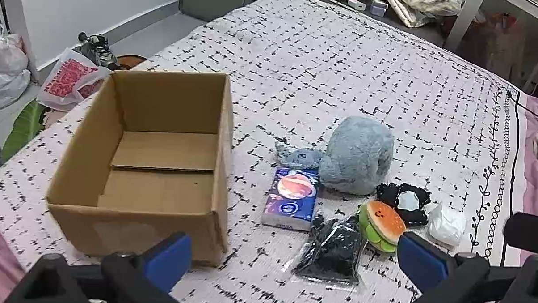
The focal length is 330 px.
distance between the patterned bedspread at pixel [307, 64] and the blue planet-print tissue pack at pixel [292, 193] = 12 inches
farther from lens, the patterned bedspread or the blue planet-print tissue pack = the patterned bedspread
the blue planet-print tissue pack - width = 2 inches
the brown cardboard box at pixel [141, 173] depth estimate = 15 inches
